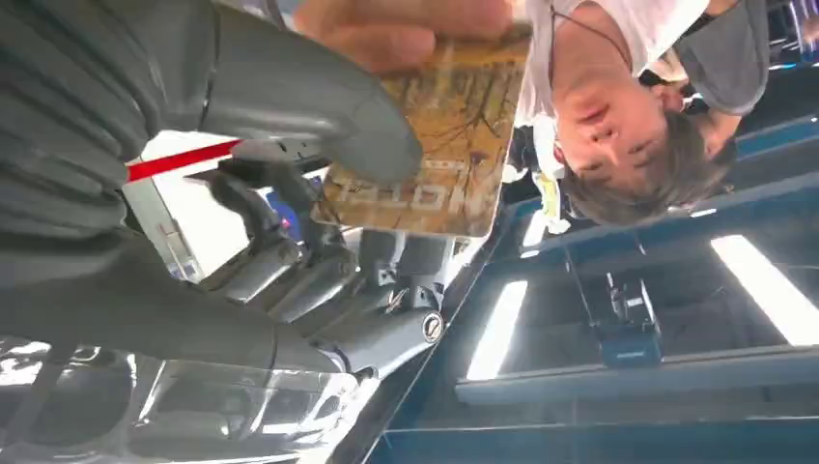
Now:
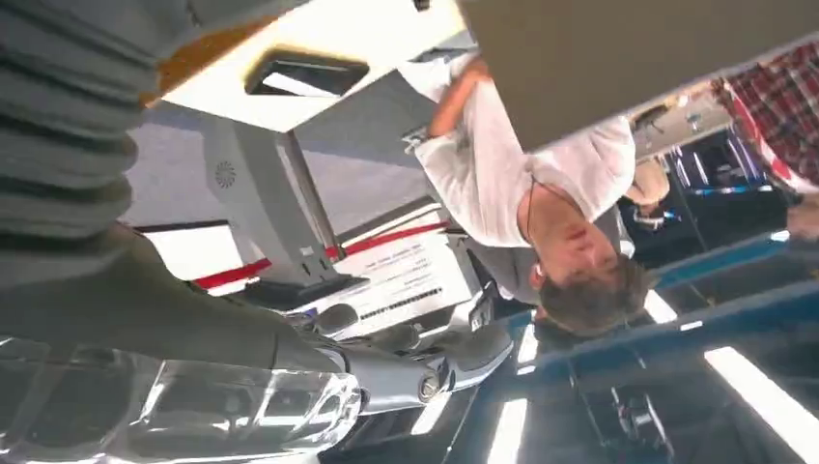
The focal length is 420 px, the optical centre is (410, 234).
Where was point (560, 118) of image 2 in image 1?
out of view
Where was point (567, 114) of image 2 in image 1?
out of view
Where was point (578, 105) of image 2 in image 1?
out of view
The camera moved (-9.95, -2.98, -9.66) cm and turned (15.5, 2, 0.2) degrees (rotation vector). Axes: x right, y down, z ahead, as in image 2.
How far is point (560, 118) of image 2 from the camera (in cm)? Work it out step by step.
In image 1: out of view, so can't triangulate
Estimated depth ≈ 28.3 cm
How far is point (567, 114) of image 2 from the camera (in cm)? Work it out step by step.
In image 1: out of view, so can't triangulate
Estimated depth ≈ 28.2 cm
